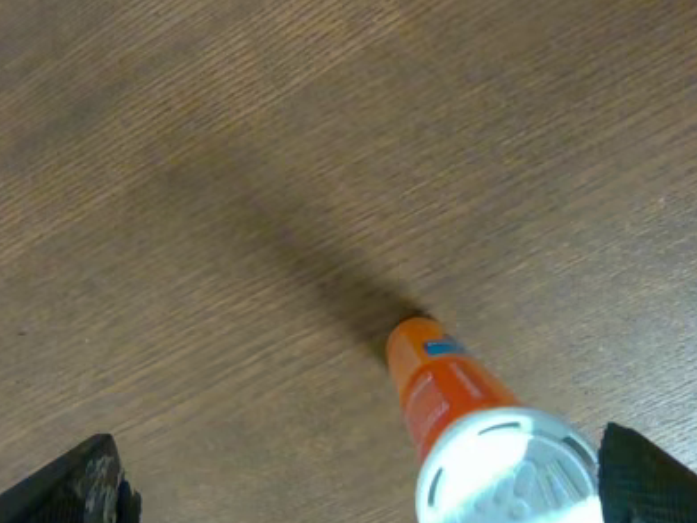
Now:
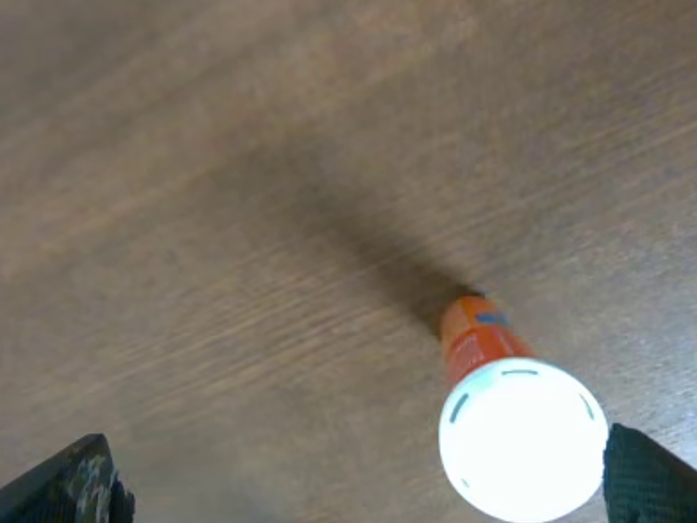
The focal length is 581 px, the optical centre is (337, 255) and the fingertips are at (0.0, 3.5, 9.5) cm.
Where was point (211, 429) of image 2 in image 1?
[147, 471]
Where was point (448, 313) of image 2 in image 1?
[393, 339]
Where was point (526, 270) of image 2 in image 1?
[474, 280]
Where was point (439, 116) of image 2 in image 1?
[371, 119]
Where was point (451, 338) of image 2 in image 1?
[403, 375]
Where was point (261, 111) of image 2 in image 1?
[179, 123]
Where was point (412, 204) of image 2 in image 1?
[348, 215]
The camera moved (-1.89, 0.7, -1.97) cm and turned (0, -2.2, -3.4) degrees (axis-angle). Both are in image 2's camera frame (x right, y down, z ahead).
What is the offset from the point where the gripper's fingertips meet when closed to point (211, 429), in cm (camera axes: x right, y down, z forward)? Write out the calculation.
Match in image 1: (147, 471)
Lens distortion: small
Without the rotation = (147, 471) rotated by (0, 2.2, 3.4) degrees = (159, 458)
Parallax in x = 159 - 211 = -52 px
Pixels from centre = 159 - 337 = -178 px
Depth = (focal length * move right - pixels from centre * move ahead) / parallax = (581 * (-1.89) - (-178) * (-1.97)) / (-52) = (-1098.09 - 350.66) / (-52) = -1448.75 / (-52) = 27.9 cm
Right of the camera = (x - centre x) * depth / focal length = (211 - 337) * 27.9 / 581 = -6.1 cm
Down from the camera = (y - centre y) * depth / focal length = (429 - 255) * 27.9 / 581 = 8.4 cm
From the fingertips = (right, down, depth) - fingertips = (-6.1, 8.4, 27.9) - (0.0, 3.5, 9.5) = (-6.1, 4.9, 18.4) cm
Would the fingertips close on that exact spot? no
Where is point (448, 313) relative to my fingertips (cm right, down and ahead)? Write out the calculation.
Match in image 1: (393, 339)
Lens distortion: small
Without the rotation = (393, 339) rotated by (0, 2.2, 3.4) degrees = (410, 343)
Parallax in x = 410 - 448 = -38 px
Pixels from centre = 410 - 337 = 73 px
Depth = (focal length * move right - pixels from centre * move ahead) / parallax = (581 * (-1.89) - 73 * (-1.97)) / (-38) = (-1098.09 - (-143.81)) / (-38) = -954.28 / (-38) = 25.1 cm
Right of the camera = (x - centre x) * depth / focal length = (448 - 337) * 25.1 / 581 = 4.8 cm
Down from the camera = (y - centre y) * depth / focal length = (313 - 255) * 25.1 / 581 = 2.5 cm
From the fingertips = (right, down, depth) - fingertips = (4.8, 2.5, 25.1) - (0.0, 3.5, 9.5) = (4.8, -1.0, 15.6) cm
Would the fingertips close on that exact spot? no
